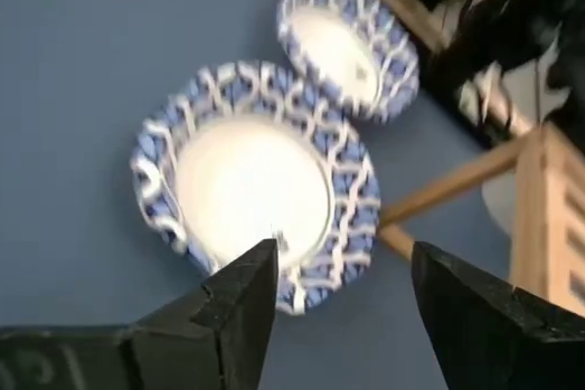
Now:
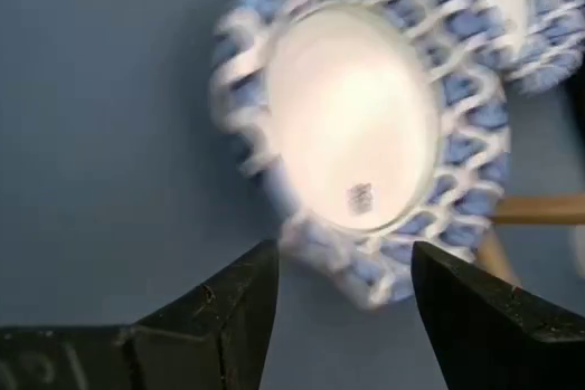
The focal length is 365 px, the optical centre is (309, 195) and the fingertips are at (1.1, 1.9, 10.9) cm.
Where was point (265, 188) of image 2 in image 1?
[190, 262]
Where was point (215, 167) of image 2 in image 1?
[149, 255]
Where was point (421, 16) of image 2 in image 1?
[273, 99]
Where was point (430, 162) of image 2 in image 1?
[330, 196]
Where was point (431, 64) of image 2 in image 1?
[301, 131]
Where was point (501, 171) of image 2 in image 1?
[373, 186]
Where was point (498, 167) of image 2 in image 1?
[370, 184]
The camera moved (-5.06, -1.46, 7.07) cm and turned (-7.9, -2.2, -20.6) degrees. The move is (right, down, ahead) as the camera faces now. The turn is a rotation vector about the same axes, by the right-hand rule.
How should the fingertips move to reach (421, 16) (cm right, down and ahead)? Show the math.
Same point in image 1: (273, 99)
Lens distortion: small
Corrected for the turn = (273, 99) rotated by (7.9, 2.2, 20.6) degrees = (332, 40)
Parallax in x = 332 − 421 = -89 px
Pixels from centre = 332 − 309 = 23 px
Depth = (focal length × move right − pixels from centre × move ahead) ÷ parallax = (365 × (-5.06) − 23 × 7.07) ÷ (-89) = (-1846.9 − 162.61) ÷ (-89) = -2009.51 ÷ (-89) = 22.6 cm
Right of the camera = (x − centre x) × depth ÷ focal length = (421 − 309) × 22.6 ÷ 365 = 6.9 cm
Down from the camera = (y − centre y) × depth ÷ focal length = (16 − 195) × 22.6 ÷ 365 = -11.1 cm
Offset = (right, down, depth) − fingertips = (6.9, -11.1, 22.6) − (1.1, 1.9, 10.9) = (5.8, -13.0, 11.7) cm
Is that point where the fingertips would close? no
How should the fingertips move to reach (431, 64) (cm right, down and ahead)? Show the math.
Same point in image 1: (301, 131)
Lens distortion: small
Corrected for the turn = (301, 131) rotated by (7.9, 2.2, 20.6) degrees = (348, 82)
Parallax in x = 348 − 431 = -83 px
Pixels from centre = 348 − 309 = 39 px
Depth = (focal length × move right − pixels from centre × move ahead) ÷ parallax = (365 × (-5.06) − 39 × 7.07) ÷ (-83) = (-1846.9 − 275.73) ÷ (-83) = -2122.63 ÷ (-83) = 25.6 cm
Right of the camera = (x − centre x) × depth ÷ focal length = (431 − 309) × 25.6 ÷ 365 = 8.6 cm
Down from the camera = (y − centre y) × depth ÷ focal length = (64 − 195) × 25.6 ÷ 365 = -9.2 cm
Offset = (right, down, depth) − fingertips = (8.6, -9.2, 25.6) − (1.1, 1.9, 10.9) = (7.5, -11.1, 14.7) cm
Is that point where the fingertips would close? no
